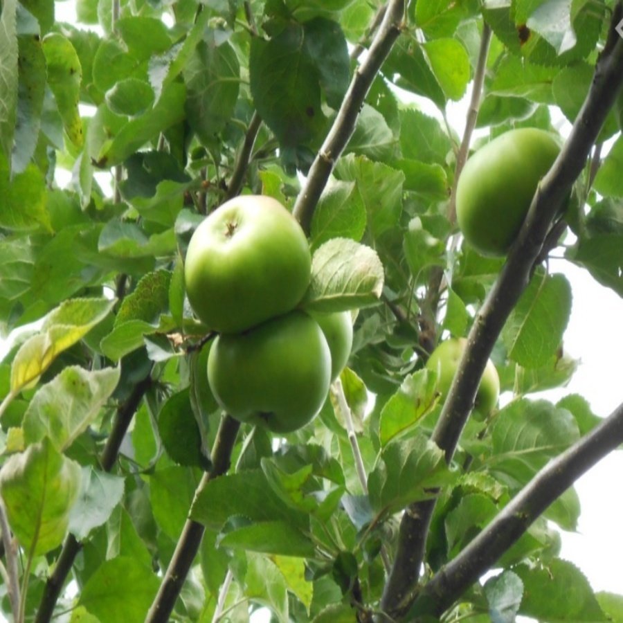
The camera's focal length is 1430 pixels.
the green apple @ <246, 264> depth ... 77.2 cm
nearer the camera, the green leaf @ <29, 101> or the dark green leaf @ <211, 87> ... the green leaf
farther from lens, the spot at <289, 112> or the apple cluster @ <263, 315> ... the spot at <289, 112>
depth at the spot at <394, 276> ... 102.1 cm
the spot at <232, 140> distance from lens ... 100.9 cm
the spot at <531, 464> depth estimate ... 91.8 cm
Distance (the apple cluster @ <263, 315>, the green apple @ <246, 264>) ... 3.3 cm
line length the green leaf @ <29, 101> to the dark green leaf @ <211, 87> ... 21.5 cm
